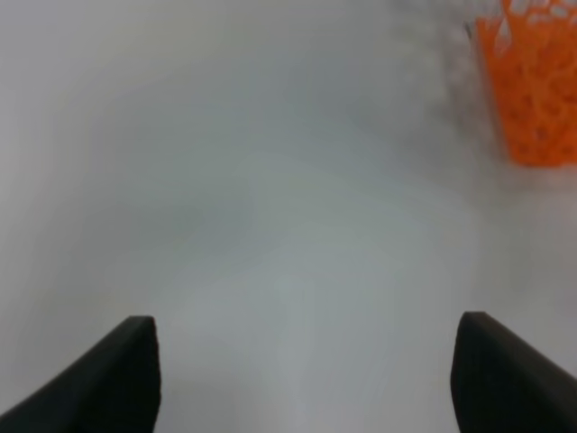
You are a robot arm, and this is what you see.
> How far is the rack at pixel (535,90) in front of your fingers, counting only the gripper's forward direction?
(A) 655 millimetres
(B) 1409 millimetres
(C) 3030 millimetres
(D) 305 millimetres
D
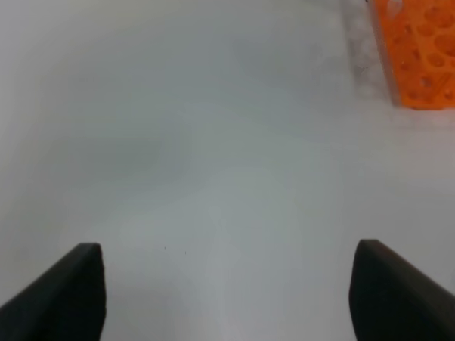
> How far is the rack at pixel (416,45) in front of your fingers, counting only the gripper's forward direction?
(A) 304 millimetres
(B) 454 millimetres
A
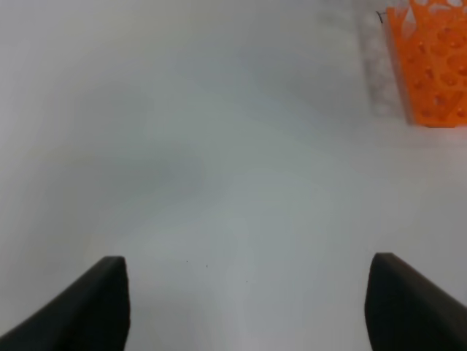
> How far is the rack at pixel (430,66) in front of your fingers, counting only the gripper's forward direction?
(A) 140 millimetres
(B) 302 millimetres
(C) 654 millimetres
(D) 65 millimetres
B
